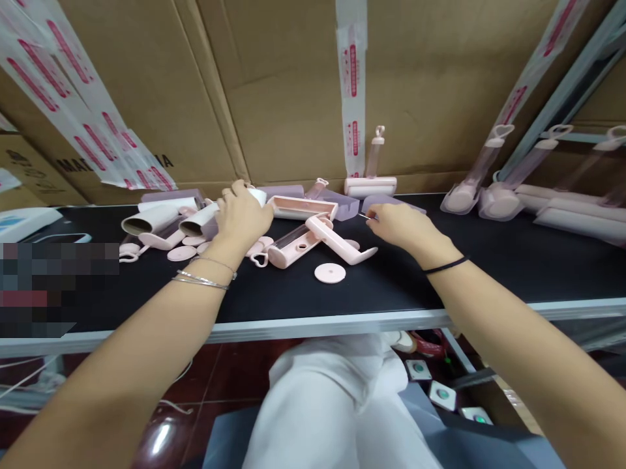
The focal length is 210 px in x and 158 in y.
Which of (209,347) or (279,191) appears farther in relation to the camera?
(209,347)

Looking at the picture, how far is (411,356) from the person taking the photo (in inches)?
32.84

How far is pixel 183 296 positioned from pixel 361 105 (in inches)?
19.09

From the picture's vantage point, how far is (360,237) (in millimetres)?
367

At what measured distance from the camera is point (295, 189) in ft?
1.569

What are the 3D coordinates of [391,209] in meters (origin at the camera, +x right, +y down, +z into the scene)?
(0.103, -0.043, 0.267)

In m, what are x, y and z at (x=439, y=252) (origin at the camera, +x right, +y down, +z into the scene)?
(0.133, 0.025, 0.216)

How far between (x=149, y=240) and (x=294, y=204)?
23.7 centimetres

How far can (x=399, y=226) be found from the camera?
0.802 feet

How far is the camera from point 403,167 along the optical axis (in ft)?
1.530

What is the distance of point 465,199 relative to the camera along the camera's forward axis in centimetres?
38.3

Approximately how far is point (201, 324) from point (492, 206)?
0.499 m

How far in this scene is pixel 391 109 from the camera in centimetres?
39.3

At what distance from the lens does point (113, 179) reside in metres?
0.457

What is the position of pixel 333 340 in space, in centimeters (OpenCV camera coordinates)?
(3.9, 26.9, 39.9)

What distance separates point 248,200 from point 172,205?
0.234 metres

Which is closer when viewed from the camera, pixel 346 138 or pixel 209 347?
pixel 346 138

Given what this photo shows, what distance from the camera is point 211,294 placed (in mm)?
203

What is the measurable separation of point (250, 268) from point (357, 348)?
1.050 feet

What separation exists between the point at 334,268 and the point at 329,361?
21.6cm
